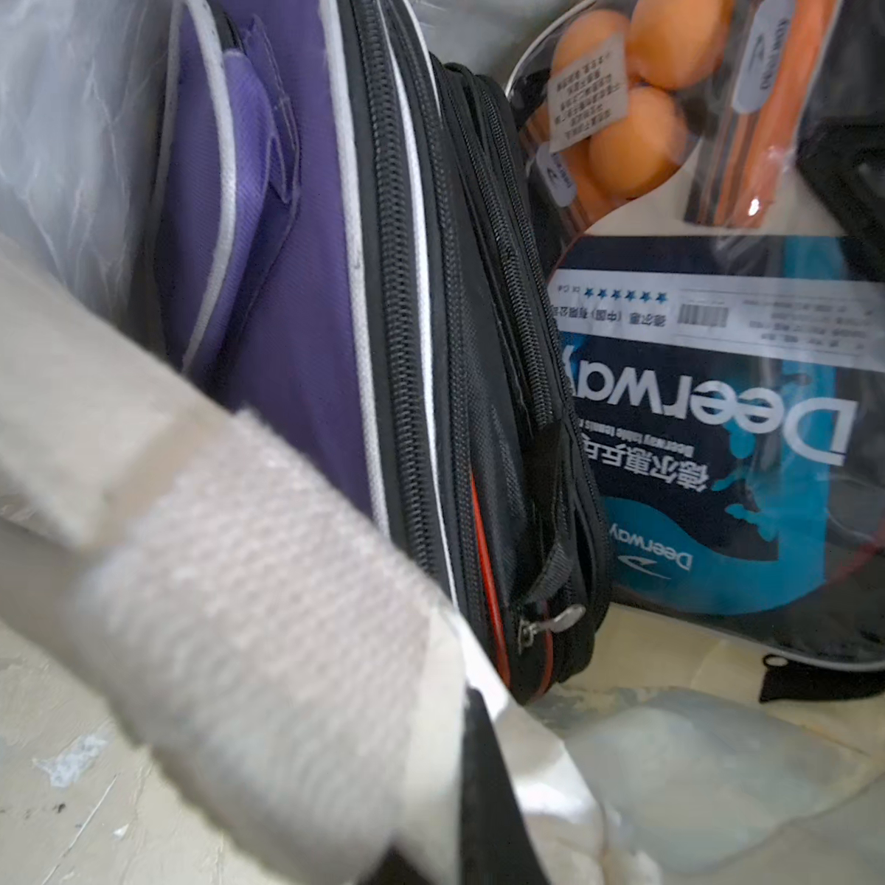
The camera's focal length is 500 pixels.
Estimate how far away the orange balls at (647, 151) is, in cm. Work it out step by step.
True size ≈ 3.2 cm
Opposite edges: (612, 123), (673, 173)
Size in pixels = √((673 − 612)² + (173 − 123)²) = 79 px
Depth = focal length × true size / size in pixels = 500 × 3.2 / 79 = 20.3 cm
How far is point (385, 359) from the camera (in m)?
0.128
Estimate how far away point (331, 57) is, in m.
0.124
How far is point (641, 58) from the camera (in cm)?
19.6
